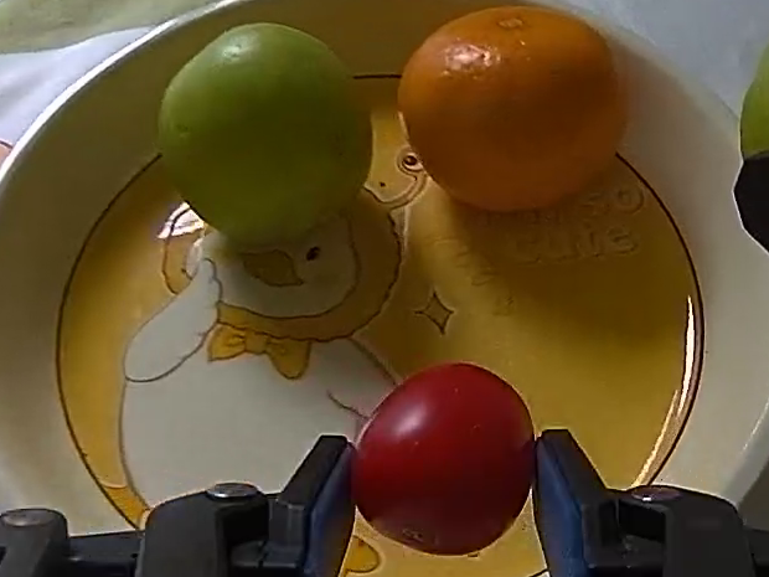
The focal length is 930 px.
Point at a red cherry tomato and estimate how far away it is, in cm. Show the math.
Location: (445, 453)
Opposite edges: (442, 365), (442, 554)
Size in pixels = 554 - 365 = 189 px
Real size ≈ 3.0 cm
Depth = focal length × real size / size in pixels = 930 × 3.0 / 189 = 14.8 cm
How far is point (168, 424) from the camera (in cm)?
20.5
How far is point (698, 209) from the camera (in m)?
0.23
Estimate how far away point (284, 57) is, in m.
0.21
